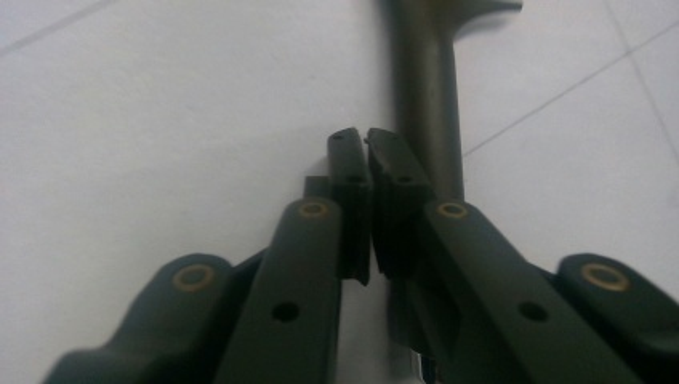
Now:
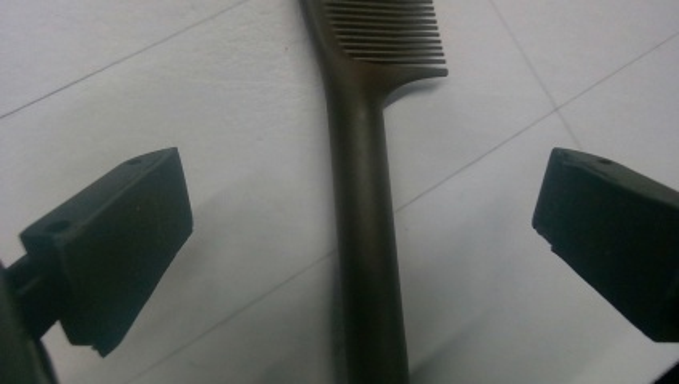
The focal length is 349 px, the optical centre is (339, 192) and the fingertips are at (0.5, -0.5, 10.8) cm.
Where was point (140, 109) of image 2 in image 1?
[177, 39]
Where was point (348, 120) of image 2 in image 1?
[414, 57]
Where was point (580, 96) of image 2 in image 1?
[656, 38]
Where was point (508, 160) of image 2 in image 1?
[574, 109]
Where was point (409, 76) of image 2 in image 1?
[482, 6]
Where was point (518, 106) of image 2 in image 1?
[589, 48]
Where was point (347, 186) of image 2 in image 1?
[415, 130]
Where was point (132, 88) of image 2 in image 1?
[166, 14]
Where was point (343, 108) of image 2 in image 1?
[408, 43]
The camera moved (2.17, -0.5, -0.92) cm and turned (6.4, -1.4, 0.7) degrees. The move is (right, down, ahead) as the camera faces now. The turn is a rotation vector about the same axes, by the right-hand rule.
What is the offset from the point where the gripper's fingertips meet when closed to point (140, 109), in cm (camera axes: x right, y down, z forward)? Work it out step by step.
Same point in image 1: (177, 39)
Lens distortion: small
Corrected for the turn = (177, 39) rotated by (-6.4, 1.4, -0.7) degrees = (192, 87)
Shift in x = 192 − 140 = 52 px
Pixels from centre = 192 − 339 = -147 px
Depth = (focal length × move right − pixels from centre × move ahead) / shift = (349 × 2.17 − (-147) × (-0.92)) / 52 = (757.33 − 135.24) / 52 = 622.09 / 52 = 12.0 cm
Right of the camera = (x − centre x) × depth / focal length = (140 − 339) × 12.0 / 349 = -6.8 cm
Down from the camera = (y − centre y) × depth / focal length = (109 − 192) × 12.0 / 349 = -2.9 cm
From the fingertips = (right, down, depth) − fingertips = (-6.8, -2.9, 12.0) − (0.5, -0.5, 10.8) = (-7.3, -2.4, 1.2) cm
If I closed now, would that point be between the fingertips? no
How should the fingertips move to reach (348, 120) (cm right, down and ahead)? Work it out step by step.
Same point in image 1: (414, 57)
Lens distortion: small
Corrected for the turn = (414, 57) rotated by (-6.4, 1.4, -0.7) degrees = (419, 99)
Shift in x = 419 − 348 = 71 px
Pixels from centre = 419 − 339 = 80 px
Depth = (focal length × move right − pixels from centre × move ahead) / shift = (349 × 2.17 − 80 × (-0.92)) / 71 = (757.33 − (-73.6)) / 71 = 830.93 / 71 = 11.7 cm
Right of the camera = (x − centre x) × depth / focal length = (348 − 339) × 11.7 / 349 = 0.3 cm
Down from the camera = (y − centre y) × depth / focal length = (120 − 192) × 11.7 / 349 = -2.4 cm
From the fingertips = (right, down, depth) − fingertips = (0.3, -2.4, 11.7) − (0.5, -0.5, 10.8) = (-0.2, -1.9, 0.9) cm
If I closed now, would that point be between the fingertips? maybe
